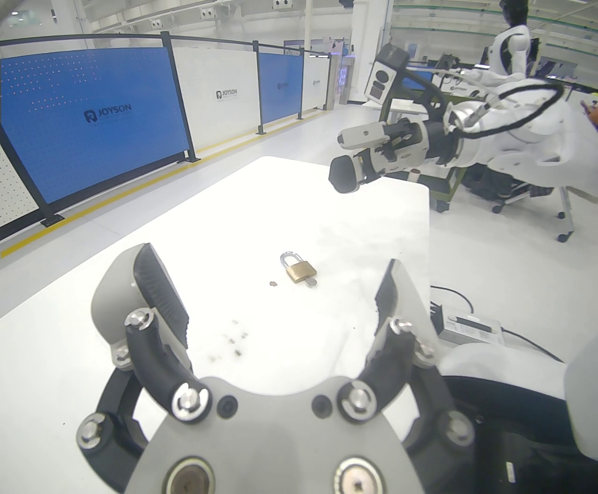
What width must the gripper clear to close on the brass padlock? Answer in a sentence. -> A gripper closing on the brass padlock needs an opening of about 0.044 meters.
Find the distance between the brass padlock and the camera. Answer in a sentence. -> Along the camera's viewing axis, the brass padlock is 0.387 meters out.
